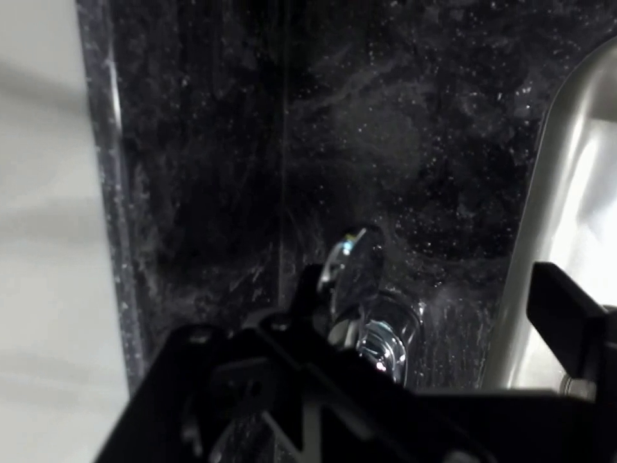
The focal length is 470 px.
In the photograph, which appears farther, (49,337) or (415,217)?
(415,217)

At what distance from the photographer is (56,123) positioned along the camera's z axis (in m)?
0.14

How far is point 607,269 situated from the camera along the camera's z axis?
320 mm

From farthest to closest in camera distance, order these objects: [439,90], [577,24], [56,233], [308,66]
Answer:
[308,66]
[439,90]
[577,24]
[56,233]

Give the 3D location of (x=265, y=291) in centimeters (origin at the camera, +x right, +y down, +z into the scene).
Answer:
(-2.3, 3.3, 26.2)

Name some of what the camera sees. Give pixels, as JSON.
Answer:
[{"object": "chrome lever", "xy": [352, 273]}]

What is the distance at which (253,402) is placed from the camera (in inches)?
4.60

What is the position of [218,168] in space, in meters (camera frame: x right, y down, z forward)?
(-0.036, -0.026, 0.196)

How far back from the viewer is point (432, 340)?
0.800ft

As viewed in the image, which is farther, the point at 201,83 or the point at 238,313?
the point at 238,313

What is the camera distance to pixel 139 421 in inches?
3.46

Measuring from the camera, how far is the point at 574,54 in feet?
0.57

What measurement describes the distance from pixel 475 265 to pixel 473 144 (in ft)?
0.19

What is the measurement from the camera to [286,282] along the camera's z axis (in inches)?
10.78

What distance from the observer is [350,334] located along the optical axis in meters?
0.18

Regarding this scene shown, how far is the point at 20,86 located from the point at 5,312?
6.2cm

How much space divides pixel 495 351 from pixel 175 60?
193mm

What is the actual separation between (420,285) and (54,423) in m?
0.16
